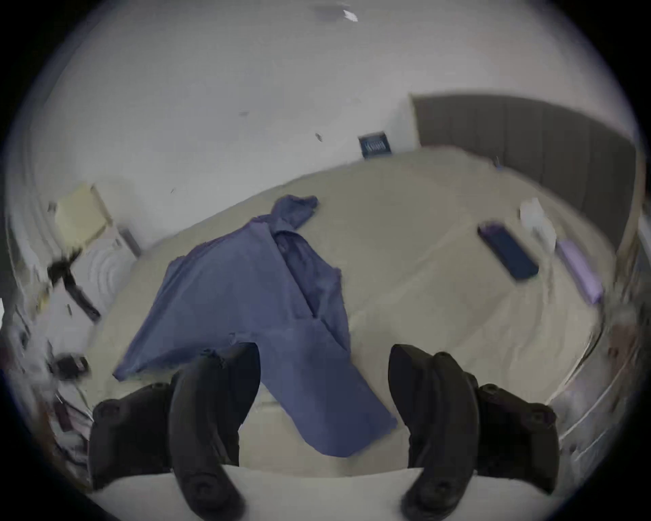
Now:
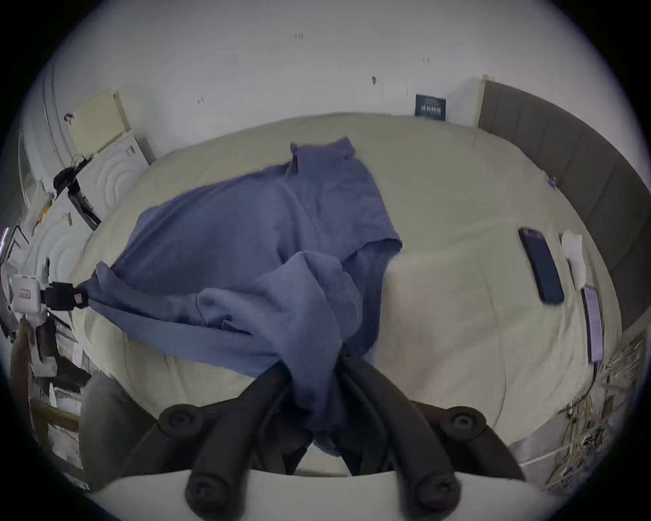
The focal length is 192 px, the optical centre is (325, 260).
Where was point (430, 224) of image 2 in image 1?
[397, 260]
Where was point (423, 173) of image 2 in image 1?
[381, 215]
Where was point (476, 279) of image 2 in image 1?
[448, 290]
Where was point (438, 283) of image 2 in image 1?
[415, 306]
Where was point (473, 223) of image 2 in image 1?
[434, 243]
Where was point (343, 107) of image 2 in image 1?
[301, 170]
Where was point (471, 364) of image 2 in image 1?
[466, 360]
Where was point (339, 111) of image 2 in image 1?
[298, 174]
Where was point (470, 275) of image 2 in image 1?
[442, 289]
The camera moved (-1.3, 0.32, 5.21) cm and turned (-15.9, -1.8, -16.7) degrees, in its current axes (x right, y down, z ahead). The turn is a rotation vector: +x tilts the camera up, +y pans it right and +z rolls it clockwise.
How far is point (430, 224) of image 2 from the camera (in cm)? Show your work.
In image 1: (397, 260)
Lens distortion: too large to triangulate
Estimated depth ≈ 25.4 cm
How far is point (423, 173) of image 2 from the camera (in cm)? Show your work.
In image 1: (381, 215)
Lens distortion: too large to triangulate
Estimated depth ≈ 33.7 cm
